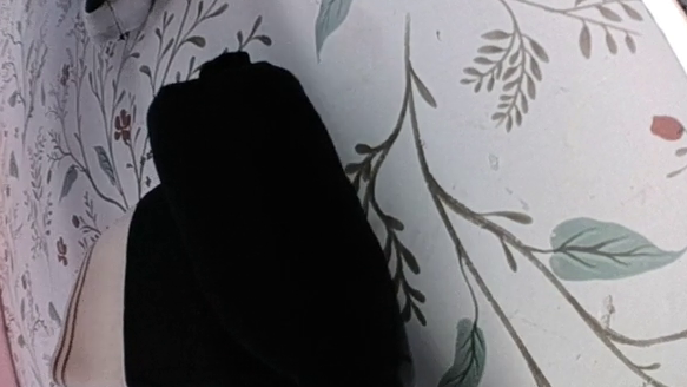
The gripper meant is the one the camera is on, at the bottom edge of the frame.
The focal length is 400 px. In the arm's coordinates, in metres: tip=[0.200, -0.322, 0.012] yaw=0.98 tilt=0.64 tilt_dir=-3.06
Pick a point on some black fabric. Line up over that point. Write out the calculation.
Black fabric: at (283, 248)
Where the gripper would land: (370, 369)
Error right in the picture ~ -0.006 m
Error up in the picture ~ 0.038 m
Picture right, in the arm's axes = (cos(yaw), sin(yaw)) = (cos(0.98), sin(0.98)) = (0.557, 0.830)
Picture up, in the arm's axes = (-sin(yaw), cos(yaw)) = (-0.830, 0.557)
Move = error right * picture right + error up * picture up = -0.006 * (0.557, 0.830) + 0.038 * (-0.830, 0.557) = (-0.035, 0.016) m
New position = tip + move = (0.200, -0.322) + (-0.035, 0.016) = (0.165, -0.306) m
Length of the move = sqrt((-0.035)**2 + 0.016**2) = 0.038 m
Lined up before moving (within 0.02 m)? 0.038 >= 0.02, so no
